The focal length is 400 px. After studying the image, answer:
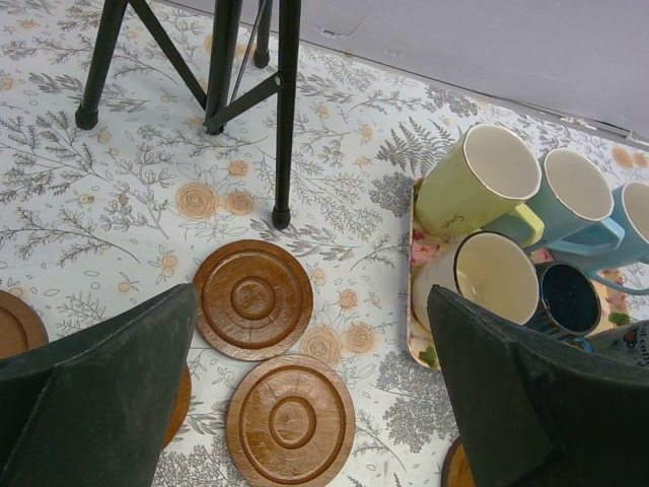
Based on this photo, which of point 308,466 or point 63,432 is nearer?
point 63,432

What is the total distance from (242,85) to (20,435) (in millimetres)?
442

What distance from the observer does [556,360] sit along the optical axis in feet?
0.255

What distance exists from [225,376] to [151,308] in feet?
0.794

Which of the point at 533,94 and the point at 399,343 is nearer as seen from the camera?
the point at 399,343

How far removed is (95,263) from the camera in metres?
0.336

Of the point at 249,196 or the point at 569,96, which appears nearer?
the point at 249,196

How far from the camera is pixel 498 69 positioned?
55.4 centimetres

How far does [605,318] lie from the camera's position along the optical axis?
47.8cm

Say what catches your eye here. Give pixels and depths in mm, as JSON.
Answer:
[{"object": "rectangular floral tray", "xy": [418, 345], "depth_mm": 393}]

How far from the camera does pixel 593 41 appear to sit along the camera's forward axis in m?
0.509

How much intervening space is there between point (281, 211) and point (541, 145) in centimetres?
41.7

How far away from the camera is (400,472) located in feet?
1.140

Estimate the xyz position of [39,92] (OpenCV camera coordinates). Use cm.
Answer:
(-26.5, -14.7, 37.5)

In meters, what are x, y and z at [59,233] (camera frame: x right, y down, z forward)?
(-0.219, -0.011, 0.336)

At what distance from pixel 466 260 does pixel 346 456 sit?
208 millimetres

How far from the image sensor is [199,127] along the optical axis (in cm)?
41.2

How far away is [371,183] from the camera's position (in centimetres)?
45.1
